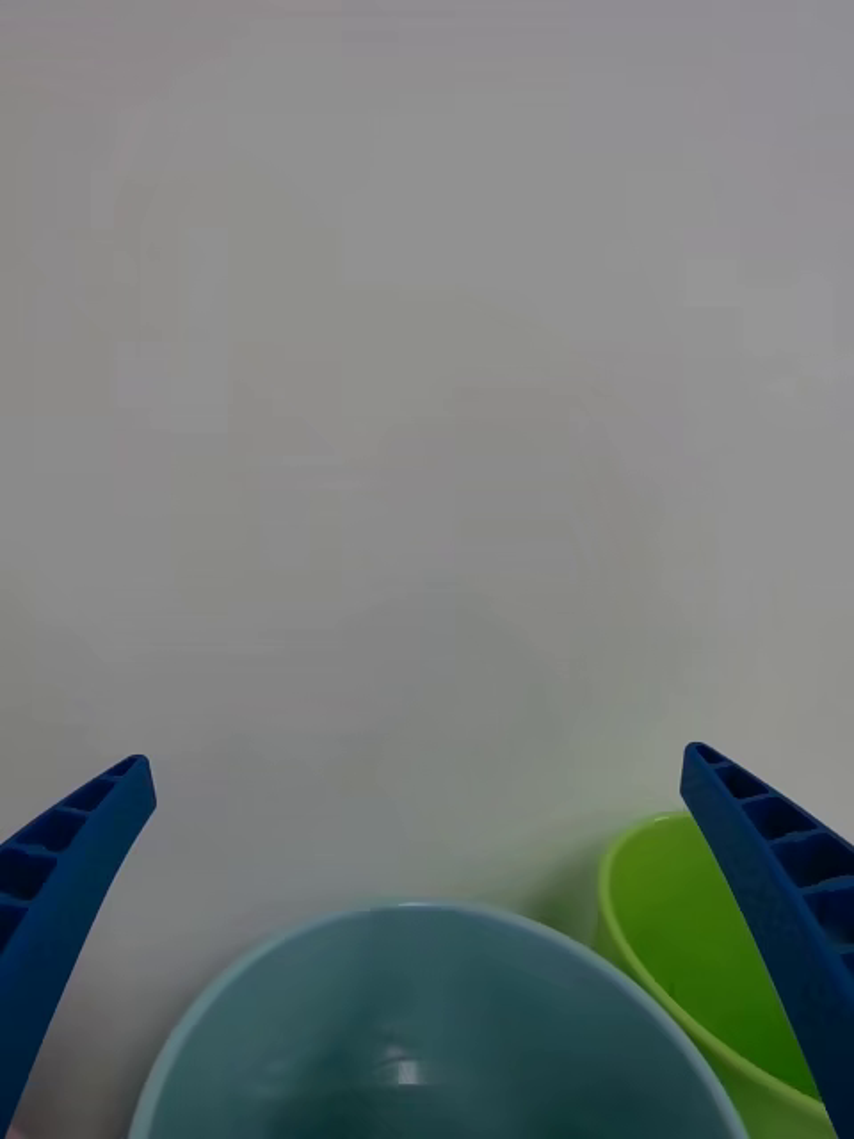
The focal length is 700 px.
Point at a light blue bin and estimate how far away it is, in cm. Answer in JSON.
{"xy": [395, 1022], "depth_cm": 25.9}
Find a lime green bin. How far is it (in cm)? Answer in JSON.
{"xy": [662, 903], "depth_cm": 34.4}
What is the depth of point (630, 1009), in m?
0.233
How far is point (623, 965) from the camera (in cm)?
25.6
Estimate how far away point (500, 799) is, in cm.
29.9
